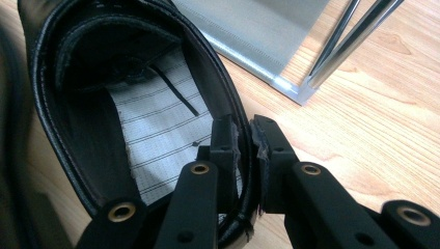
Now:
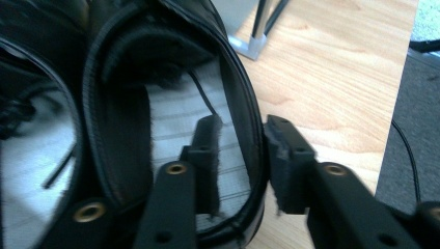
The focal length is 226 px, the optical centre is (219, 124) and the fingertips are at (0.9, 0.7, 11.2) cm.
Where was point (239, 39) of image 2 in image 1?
[288, 81]
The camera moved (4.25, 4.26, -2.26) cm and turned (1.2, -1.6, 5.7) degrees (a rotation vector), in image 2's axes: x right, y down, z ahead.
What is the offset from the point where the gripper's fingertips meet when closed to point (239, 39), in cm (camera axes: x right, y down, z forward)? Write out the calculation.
Match in image 1: (288, 81)
Lens distortion: small
With the camera's turn undone = (288, 81) rotated by (-1.2, 1.6, -5.7) degrees = (290, 79)
Disparity in x = 290 − 239 = 51 px
Pixels from centre = 290 − 219 = 71 px
Depth = (focal length × move right − pixels from centre × move ahead) ÷ disparity = (226 × 4.25 − 71 × (-2.26)) ÷ 51 = (960.5 − (-160.46)) ÷ 51 = 1120.96 ÷ 51 = 22.0 cm
Right of the camera = (x − centre x) × depth ÷ focal length = (239 − 219) × 22.0 ÷ 226 = 1.9 cm
Down from the camera = (y − centre y) × depth ÷ focal length = (39 − 124) × 22.0 ÷ 226 = -8.3 cm
From the fingertips = (right, down, depth) − fingertips = (1.9, -8.3, 22.0) − (0.9, 0.7, 11.2) = (1.0, -9.0, 10.8) cm
Between the fingers? no
